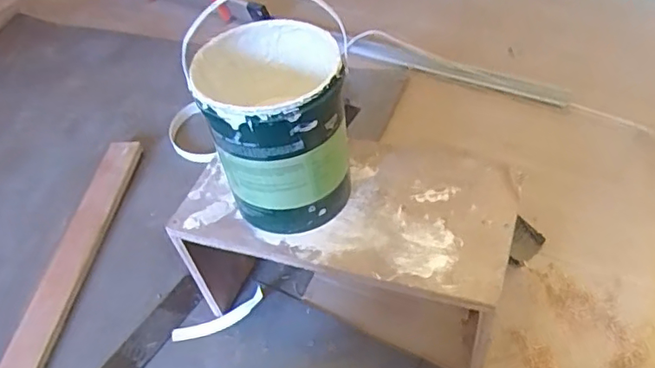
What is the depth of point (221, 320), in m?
0.92
